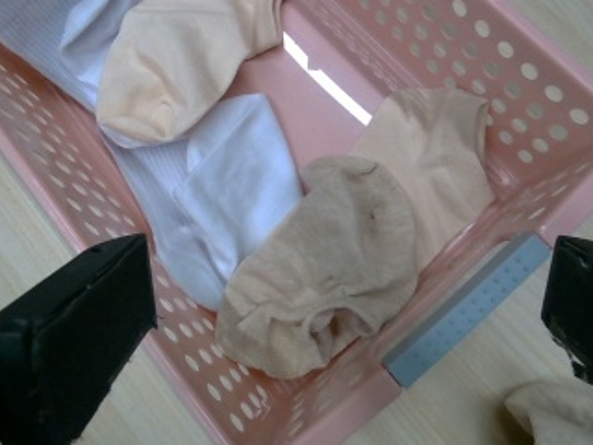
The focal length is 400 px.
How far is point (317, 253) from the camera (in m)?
0.207
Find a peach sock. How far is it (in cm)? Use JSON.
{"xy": [171, 75], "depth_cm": 22.9}
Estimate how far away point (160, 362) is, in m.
0.154
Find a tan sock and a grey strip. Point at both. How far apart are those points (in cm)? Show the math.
Tan sock: at (328, 269), depth ~ 19.9 cm
Grey strip: at (467, 308), depth ~ 15.3 cm
Offset in the image plane ~ 5.2 cm
Depth offset = 19.9 - 15.3 = 4.6 cm
Distance = sqrt(offset in the image plane**2 + depth offset**2) = sqrt(5.2**2 + 4.6**2) = 6.9 cm
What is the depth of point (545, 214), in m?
0.164
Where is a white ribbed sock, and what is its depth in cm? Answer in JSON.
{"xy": [215, 195], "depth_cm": 22.2}
